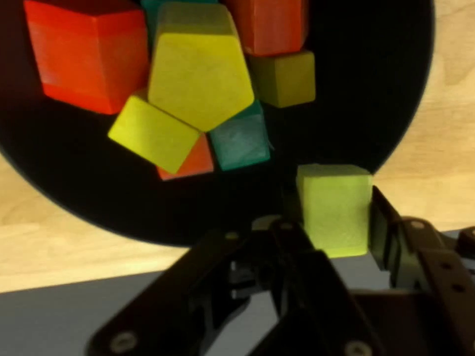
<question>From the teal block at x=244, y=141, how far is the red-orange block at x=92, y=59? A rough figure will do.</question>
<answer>7 centimeters or so.</answer>
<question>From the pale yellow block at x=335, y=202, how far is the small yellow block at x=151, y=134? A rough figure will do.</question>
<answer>8 centimeters or so.</answer>
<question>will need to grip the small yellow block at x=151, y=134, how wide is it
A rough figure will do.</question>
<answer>Roughly 2 centimeters.</answer>
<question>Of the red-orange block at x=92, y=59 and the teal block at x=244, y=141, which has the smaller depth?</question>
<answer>The red-orange block is nearer the lens.</answer>
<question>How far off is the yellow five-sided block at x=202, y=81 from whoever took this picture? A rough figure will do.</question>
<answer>13 centimeters, roughly.</answer>
